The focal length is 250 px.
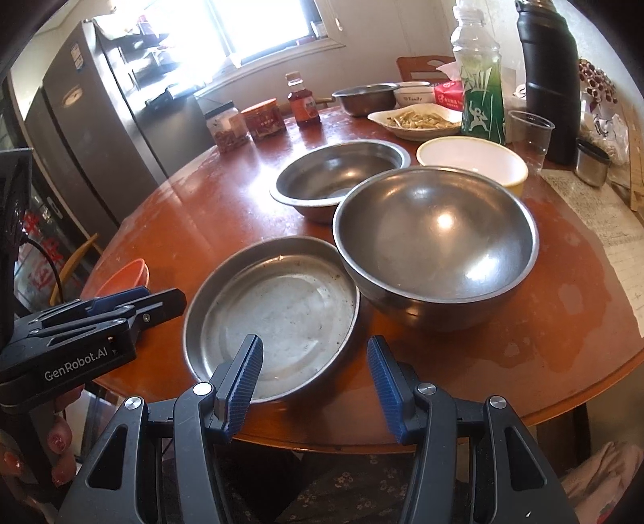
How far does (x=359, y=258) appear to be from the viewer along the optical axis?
0.142m

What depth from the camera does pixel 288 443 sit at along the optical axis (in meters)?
0.122

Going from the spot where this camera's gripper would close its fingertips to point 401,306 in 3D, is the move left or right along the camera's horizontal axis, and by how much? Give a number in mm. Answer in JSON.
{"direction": "right", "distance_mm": 35}

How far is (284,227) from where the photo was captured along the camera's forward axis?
263 millimetres

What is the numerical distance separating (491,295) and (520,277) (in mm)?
20

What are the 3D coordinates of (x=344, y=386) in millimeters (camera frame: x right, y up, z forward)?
(16, -67, 138)

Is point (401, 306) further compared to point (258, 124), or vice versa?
point (258, 124)

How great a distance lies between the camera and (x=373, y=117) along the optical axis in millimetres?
369

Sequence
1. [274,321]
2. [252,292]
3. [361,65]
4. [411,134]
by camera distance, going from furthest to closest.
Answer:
[361,65] → [411,134] → [252,292] → [274,321]

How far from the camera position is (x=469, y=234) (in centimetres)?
14.1

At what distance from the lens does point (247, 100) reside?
1165 millimetres

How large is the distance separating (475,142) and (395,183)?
0.496ft

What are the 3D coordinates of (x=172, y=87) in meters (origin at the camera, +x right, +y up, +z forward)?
(-0.665, 0.862, 0.740)

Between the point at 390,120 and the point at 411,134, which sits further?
the point at 390,120

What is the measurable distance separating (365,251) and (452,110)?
412 mm

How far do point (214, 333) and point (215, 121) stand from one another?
2.027 feet

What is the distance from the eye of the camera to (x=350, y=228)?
14.6 cm

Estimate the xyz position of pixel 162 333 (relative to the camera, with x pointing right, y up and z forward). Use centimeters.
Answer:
(-15.8, -5.9, 21.1)

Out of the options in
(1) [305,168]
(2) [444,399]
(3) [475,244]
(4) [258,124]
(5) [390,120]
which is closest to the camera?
(2) [444,399]

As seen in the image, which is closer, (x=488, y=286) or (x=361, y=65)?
(x=488, y=286)

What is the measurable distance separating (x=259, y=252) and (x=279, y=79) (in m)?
1.399

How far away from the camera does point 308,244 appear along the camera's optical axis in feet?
0.659

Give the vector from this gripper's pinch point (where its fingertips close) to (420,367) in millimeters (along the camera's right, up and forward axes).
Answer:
(60, -18, 2)

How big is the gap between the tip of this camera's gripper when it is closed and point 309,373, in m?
0.031

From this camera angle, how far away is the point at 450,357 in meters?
0.129

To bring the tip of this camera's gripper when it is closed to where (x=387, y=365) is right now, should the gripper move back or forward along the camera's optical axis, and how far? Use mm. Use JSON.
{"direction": "back", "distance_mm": 39}

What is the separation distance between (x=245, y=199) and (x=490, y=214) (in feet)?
1.026
